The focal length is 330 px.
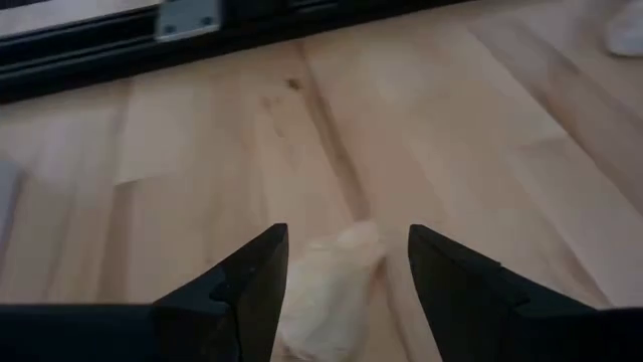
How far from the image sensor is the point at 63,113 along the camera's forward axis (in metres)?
0.250

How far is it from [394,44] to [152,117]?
0.193m

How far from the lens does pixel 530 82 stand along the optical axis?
0.219 m

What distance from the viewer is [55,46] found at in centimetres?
28.2

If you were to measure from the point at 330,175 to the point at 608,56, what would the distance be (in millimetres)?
216

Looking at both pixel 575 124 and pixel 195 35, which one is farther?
pixel 195 35

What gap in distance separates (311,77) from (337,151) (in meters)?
0.075

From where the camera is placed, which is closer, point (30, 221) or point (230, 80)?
point (30, 221)

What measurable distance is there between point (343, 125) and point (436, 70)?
0.084 metres

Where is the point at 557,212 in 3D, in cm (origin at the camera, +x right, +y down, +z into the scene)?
(11.9, 1.4, 16.4)

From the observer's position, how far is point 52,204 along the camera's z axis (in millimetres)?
199

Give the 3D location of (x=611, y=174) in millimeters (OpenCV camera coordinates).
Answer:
(155, -6, 173)

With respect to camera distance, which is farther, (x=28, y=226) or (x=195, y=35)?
(x=195, y=35)

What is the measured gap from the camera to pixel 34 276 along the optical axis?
0.568 feet

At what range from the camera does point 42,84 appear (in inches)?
10.28

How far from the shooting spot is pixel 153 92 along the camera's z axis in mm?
253

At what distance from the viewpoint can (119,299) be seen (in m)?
0.161

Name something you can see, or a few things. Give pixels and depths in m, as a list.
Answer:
- whitish garlic bulb (327,287): 0.154 m
